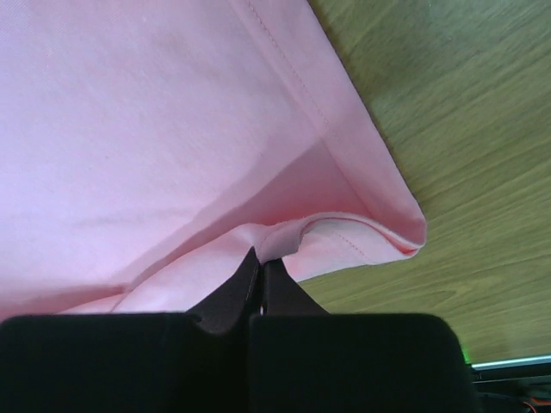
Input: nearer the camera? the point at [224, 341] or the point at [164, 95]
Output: The point at [224, 341]
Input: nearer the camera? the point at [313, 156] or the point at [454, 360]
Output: The point at [454, 360]
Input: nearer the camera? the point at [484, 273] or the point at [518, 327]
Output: The point at [484, 273]
